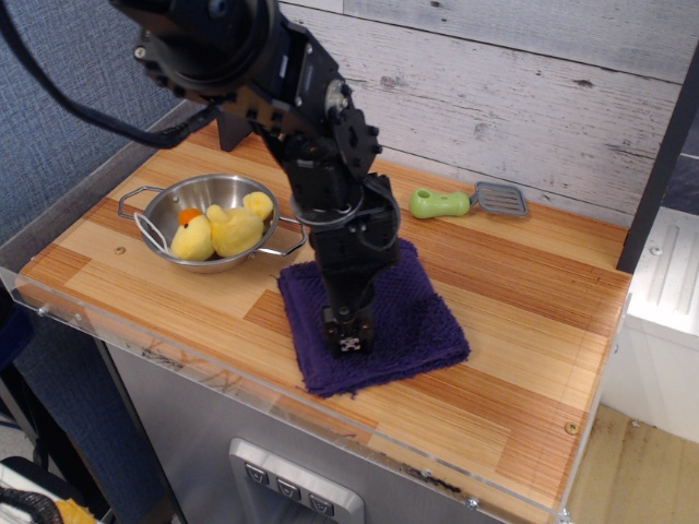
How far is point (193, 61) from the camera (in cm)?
23.0
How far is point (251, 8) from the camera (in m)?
0.225
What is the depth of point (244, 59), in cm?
23.0
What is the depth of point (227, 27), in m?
0.222
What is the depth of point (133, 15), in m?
0.215
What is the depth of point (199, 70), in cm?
23.0
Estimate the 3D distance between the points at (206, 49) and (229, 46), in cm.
0.8
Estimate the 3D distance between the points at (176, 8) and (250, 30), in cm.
3.2
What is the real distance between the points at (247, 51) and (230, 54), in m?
0.006
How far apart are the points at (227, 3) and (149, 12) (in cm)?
2.6
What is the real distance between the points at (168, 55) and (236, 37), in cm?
2.7
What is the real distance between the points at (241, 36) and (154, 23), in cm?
2.8
